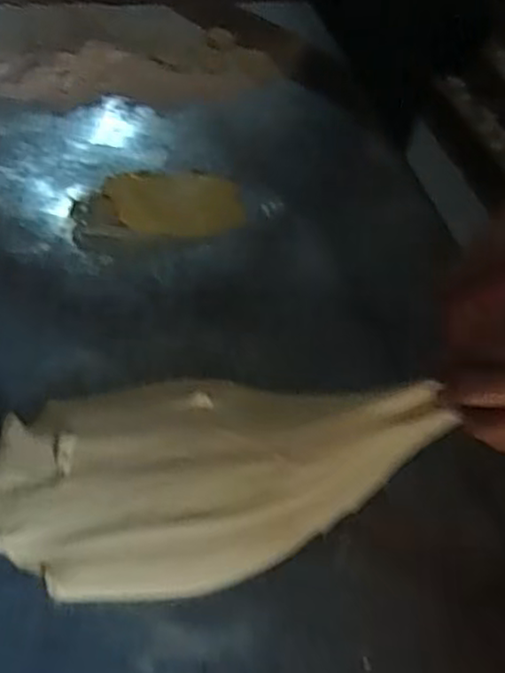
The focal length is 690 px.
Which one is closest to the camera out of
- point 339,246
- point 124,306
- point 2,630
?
point 2,630

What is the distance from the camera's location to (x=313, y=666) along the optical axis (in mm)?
507

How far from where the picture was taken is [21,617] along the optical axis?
19.01 inches

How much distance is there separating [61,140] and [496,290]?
480 mm

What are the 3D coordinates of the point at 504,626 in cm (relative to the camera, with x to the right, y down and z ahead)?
(17.2, 19.5, 55.4)

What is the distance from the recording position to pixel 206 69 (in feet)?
2.83

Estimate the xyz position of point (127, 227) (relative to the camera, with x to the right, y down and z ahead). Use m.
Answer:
(-0.125, -0.110, 0.682)

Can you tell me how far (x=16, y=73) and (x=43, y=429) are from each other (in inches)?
19.84

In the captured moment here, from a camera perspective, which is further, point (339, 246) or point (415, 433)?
point (339, 246)

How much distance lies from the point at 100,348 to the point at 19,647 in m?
0.23

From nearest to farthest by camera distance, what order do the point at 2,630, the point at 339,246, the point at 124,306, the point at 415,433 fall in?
the point at 2,630 < the point at 415,433 < the point at 124,306 < the point at 339,246

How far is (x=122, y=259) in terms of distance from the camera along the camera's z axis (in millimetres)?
657

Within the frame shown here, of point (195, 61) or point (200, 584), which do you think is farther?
point (195, 61)

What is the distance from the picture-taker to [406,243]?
0.69 meters

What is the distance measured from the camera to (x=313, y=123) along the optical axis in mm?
849

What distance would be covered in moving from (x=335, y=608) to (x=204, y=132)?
520mm

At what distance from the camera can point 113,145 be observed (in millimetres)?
769

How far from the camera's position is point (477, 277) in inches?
25.86

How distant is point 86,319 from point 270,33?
612mm

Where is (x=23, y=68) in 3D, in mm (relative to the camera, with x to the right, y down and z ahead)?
(-287, -334, 806)

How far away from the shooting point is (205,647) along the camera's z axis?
0.49 metres

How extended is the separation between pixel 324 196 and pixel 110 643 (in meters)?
0.46

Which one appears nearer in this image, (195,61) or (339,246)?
(339,246)
